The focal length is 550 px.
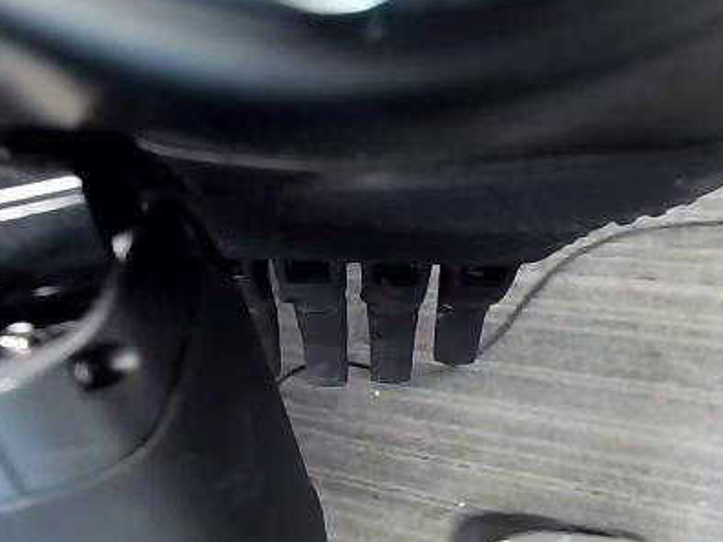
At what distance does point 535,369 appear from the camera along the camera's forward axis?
63.0 cm

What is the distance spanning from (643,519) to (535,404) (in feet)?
0.523

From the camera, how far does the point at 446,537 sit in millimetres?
612

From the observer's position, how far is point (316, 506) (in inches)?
3.29

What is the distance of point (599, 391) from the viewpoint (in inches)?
23.38

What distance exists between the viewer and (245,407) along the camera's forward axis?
66mm

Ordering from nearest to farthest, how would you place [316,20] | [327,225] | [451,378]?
[316,20] → [327,225] → [451,378]

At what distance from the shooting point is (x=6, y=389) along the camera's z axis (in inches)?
1.83

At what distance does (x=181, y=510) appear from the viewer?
5.6 cm

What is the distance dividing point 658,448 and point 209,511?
2.024 ft

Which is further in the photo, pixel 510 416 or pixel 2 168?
pixel 510 416

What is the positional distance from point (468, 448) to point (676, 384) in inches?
9.33

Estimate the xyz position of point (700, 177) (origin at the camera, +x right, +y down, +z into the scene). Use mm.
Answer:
(41, -11, 67)

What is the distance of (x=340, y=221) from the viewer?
0.235ft

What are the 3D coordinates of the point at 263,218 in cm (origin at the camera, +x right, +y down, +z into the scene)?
(-1.2, -0.6, 7.1)

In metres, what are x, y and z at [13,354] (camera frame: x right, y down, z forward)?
(-0.030, 0.007, 0.048)

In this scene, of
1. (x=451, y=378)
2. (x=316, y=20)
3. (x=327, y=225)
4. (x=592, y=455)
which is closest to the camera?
(x=316, y=20)

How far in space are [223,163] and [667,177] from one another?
5.1 centimetres

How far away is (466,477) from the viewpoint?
625 millimetres

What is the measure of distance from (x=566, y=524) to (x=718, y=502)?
0.149m

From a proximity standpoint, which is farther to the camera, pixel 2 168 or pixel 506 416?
pixel 506 416

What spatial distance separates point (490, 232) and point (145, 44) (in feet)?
0.155

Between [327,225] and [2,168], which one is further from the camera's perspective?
[327,225]
